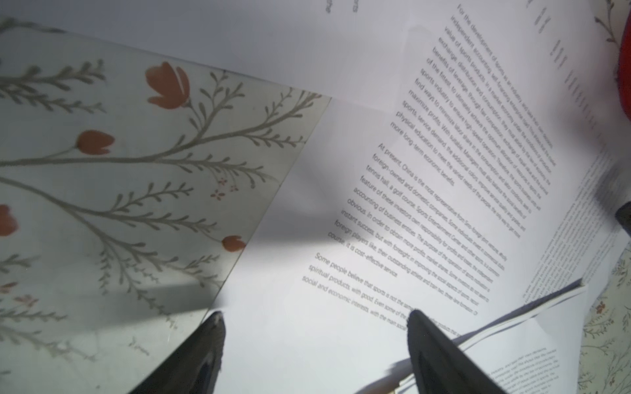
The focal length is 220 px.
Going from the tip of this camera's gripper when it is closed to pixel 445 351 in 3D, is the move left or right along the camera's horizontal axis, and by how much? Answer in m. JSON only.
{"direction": "right", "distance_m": 0.042}

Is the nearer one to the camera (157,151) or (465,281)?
(157,151)

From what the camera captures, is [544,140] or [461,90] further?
[544,140]

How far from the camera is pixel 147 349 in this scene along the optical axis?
9.7 centimetres

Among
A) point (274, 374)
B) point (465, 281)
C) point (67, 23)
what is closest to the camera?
point (67, 23)

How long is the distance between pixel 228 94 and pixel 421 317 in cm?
11.4

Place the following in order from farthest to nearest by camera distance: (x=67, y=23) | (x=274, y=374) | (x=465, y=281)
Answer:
(x=465, y=281)
(x=274, y=374)
(x=67, y=23)

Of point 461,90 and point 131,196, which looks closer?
point 131,196

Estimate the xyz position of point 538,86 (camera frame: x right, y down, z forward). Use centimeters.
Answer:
(15.0, -7.0, 14.9)

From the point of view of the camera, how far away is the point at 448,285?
150mm

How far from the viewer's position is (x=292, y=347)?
120 millimetres

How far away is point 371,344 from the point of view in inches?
5.38

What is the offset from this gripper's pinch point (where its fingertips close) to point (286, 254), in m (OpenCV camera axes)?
(-0.014, -0.024, 0.017)

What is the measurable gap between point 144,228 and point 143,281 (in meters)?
0.021

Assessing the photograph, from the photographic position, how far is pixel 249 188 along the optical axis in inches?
3.96

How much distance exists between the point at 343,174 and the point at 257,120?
4.8 cm

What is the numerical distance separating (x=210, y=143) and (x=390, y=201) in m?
0.095

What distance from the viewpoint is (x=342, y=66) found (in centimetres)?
10.5

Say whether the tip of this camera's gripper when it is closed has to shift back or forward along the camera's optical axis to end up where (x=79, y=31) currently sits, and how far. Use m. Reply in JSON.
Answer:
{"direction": "back", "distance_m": 0.019}

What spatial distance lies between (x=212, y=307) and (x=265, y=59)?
0.351 feet

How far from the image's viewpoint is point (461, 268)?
15.2 cm

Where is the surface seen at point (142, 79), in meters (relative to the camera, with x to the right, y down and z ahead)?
(-0.065, -0.041, 0.083)

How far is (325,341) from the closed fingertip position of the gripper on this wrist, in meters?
0.041

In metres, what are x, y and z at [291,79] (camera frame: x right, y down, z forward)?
(-0.011, -0.049, 0.099)

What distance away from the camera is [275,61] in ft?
0.314

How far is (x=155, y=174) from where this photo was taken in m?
0.088

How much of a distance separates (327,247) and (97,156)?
0.335 feet
